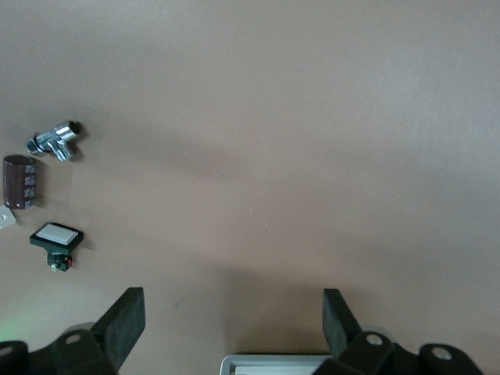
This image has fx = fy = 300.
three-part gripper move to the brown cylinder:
25.9 centimetres to the left, 7.3 centimetres up, 18.9 centimetres forward.
